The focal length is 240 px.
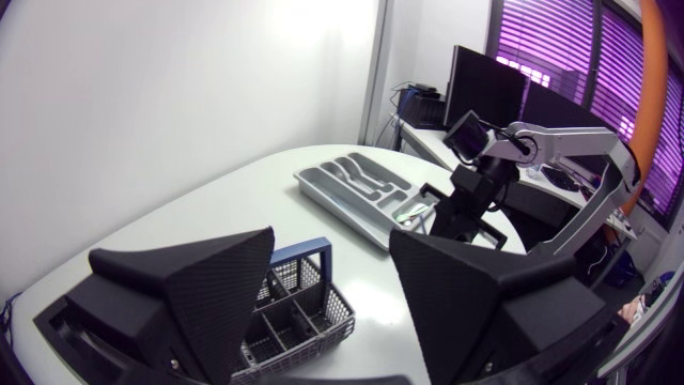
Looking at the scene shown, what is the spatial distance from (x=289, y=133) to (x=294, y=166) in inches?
7.81

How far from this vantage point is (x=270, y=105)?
2.766ft

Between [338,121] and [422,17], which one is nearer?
[338,121]

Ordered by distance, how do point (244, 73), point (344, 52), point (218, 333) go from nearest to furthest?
point (218, 333)
point (244, 73)
point (344, 52)

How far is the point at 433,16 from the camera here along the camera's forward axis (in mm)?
1750

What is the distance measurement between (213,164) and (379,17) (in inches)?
32.99

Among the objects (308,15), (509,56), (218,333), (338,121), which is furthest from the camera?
(509,56)

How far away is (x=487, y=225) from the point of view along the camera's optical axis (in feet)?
0.910

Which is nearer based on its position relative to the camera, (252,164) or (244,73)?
(244,73)

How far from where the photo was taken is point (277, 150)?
0.968m

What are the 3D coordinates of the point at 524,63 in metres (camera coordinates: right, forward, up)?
(1.842, 1.590, 1.061)

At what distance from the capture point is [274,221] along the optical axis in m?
0.602

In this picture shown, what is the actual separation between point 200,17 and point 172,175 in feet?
1.508

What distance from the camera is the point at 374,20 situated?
1167 mm

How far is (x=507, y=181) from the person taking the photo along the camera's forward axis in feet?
0.995

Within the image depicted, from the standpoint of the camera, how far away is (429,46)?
1.901 meters

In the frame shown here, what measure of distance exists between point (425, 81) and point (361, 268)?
6.768 feet

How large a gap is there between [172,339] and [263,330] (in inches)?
13.54

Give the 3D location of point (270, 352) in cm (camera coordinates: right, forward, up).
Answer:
(-10.0, 30.9, -29.1)

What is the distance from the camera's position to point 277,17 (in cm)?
68.8

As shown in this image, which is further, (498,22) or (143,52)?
(498,22)

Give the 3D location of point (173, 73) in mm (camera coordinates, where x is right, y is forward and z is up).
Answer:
(-413, 495, 264)

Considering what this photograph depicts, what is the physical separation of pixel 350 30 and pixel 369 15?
21.2 centimetres
